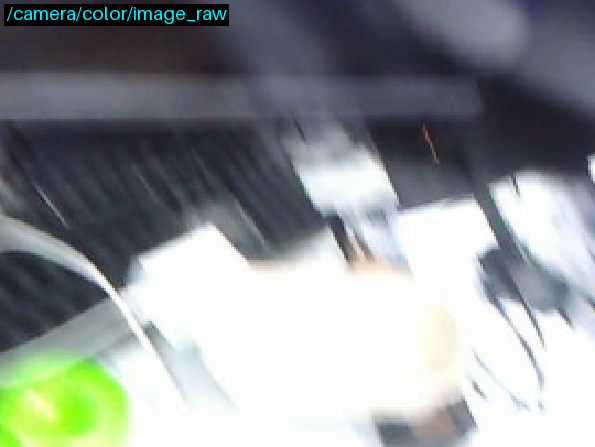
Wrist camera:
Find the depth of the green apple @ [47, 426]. It's 37.0 cm away.
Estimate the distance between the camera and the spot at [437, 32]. Approximately 60.4 cm.
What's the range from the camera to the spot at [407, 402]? Close to 49.8 cm.
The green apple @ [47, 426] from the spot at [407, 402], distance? It comes to 24.2 cm.
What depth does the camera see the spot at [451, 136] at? 77.8 cm or so.
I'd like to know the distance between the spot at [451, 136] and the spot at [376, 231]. approx 14.1 cm
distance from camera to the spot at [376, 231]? Roughly 72.8 cm.
